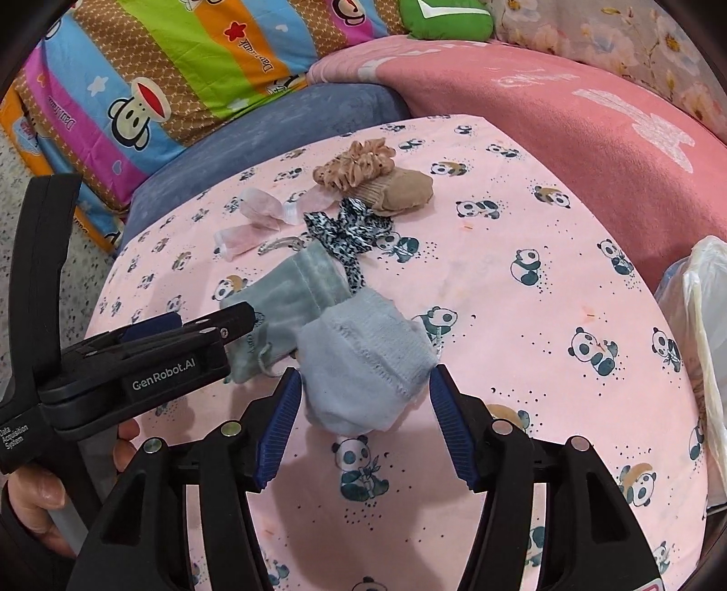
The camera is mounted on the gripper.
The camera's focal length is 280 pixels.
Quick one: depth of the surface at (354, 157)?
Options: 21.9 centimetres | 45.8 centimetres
21.9 centimetres
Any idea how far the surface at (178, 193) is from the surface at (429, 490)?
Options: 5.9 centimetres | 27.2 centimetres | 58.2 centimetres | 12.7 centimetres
58.2 centimetres
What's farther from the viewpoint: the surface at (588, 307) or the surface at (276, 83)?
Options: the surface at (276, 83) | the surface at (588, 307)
the surface at (276, 83)
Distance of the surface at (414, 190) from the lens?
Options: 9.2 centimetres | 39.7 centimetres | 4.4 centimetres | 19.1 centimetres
19.1 centimetres
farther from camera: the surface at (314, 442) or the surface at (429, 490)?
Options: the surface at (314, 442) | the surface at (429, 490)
the surface at (314, 442)
